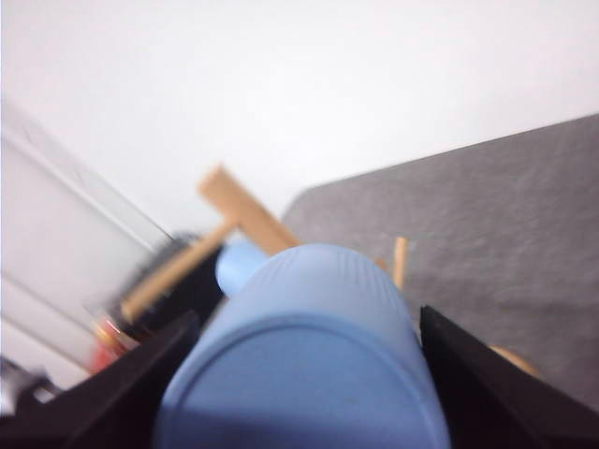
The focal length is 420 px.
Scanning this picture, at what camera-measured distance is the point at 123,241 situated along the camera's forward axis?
2.052 metres

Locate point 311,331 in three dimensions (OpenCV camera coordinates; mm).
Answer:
(1, 19, 74)

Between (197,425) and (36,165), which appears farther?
(36,165)

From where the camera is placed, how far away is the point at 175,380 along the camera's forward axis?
0.257 ft

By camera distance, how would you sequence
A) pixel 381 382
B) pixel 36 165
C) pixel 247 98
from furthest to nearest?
pixel 36 165
pixel 247 98
pixel 381 382

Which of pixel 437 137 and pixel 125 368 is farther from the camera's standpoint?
pixel 437 137

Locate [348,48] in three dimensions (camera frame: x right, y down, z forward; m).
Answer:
(0.069, -0.294, 0.713)

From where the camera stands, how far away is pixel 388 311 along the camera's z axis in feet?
0.317

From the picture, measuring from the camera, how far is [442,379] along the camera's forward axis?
4.14 inches

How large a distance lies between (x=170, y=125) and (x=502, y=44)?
0.947 meters

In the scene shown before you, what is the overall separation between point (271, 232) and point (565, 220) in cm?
37.4

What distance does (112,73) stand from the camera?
3.839 feet

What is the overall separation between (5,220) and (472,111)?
1926 mm

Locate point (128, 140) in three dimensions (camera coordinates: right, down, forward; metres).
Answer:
(-0.626, -0.289, 1.487)

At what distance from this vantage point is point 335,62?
75.2 centimetres

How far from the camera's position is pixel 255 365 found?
0.246ft

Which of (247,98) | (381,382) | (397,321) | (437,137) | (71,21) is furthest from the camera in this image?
(71,21)

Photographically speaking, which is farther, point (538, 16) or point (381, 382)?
point (538, 16)

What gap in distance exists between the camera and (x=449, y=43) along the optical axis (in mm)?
615

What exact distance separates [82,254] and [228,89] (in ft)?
4.580

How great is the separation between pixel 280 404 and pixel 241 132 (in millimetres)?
1054

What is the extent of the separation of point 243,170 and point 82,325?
51.63 inches

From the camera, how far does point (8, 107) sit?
5.635 ft
